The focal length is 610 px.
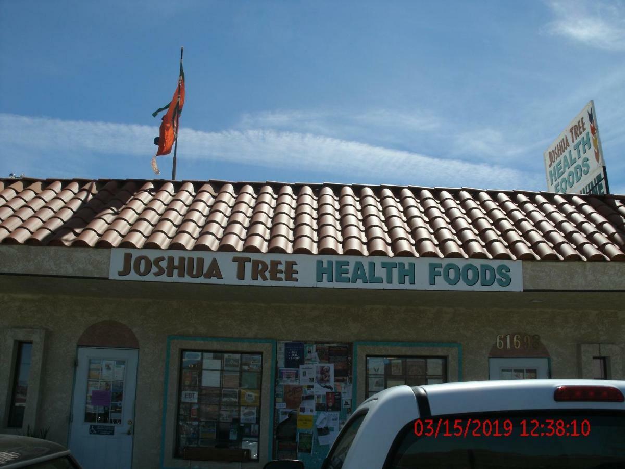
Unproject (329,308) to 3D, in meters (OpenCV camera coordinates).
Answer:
(0.25, 1.07, 8.77)

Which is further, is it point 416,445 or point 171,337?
point 171,337

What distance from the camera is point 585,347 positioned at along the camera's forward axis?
340 inches

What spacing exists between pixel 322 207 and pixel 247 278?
236 cm

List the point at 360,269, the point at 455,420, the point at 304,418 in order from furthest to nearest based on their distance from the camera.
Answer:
1. the point at 304,418
2. the point at 360,269
3. the point at 455,420

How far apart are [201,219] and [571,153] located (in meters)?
8.67

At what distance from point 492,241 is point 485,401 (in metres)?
5.74

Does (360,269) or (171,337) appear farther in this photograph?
(171,337)

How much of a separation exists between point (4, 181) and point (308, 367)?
18.6 ft

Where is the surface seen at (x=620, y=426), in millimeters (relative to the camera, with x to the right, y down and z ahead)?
(1190, 743, 2348)

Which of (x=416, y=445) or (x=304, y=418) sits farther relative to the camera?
(x=304, y=418)

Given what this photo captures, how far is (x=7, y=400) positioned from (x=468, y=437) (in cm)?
821

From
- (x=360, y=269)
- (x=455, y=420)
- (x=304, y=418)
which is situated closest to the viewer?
(x=455, y=420)

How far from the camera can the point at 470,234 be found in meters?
7.91

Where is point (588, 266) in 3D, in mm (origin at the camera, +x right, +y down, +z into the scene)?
(3330, 380, 7312)

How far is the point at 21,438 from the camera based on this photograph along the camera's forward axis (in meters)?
4.66

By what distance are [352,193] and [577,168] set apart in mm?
5668

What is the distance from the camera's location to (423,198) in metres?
9.70

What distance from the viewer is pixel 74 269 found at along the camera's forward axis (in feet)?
23.5

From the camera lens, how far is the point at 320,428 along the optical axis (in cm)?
859

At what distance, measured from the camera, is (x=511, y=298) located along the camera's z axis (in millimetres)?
7812

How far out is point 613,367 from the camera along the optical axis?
339 inches

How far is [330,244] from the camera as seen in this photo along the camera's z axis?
24.2 ft
